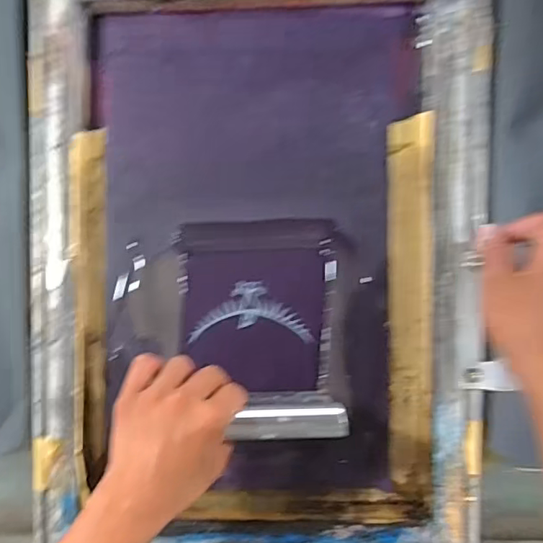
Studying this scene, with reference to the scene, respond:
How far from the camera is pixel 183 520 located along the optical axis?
0.46m

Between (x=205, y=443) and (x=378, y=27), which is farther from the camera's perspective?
(x=378, y=27)

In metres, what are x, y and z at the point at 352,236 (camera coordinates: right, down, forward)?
(0.072, -0.027, 0.530)

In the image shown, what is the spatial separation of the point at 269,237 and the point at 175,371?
0.595 ft

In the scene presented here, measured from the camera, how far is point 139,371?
39.6cm

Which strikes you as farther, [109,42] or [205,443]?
[109,42]

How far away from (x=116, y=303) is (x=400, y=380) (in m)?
0.28

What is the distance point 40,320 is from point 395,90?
387 millimetres

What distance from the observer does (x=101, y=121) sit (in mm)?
533

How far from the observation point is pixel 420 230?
53.0cm

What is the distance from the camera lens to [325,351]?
514 millimetres

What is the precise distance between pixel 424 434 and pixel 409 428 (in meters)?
0.01

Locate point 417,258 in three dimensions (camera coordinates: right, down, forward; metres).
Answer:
(0.131, -0.006, 0.531)

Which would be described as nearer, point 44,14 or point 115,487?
point 115,487

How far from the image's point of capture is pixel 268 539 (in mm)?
460

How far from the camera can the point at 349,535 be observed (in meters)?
0.47

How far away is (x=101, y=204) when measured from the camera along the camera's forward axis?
20.42 inches

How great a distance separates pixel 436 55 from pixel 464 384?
0.950 feet

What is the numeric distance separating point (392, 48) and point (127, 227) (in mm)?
289

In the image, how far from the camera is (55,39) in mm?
517

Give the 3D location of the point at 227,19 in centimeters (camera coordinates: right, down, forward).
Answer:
(-4.4, -22.0, 53.5)
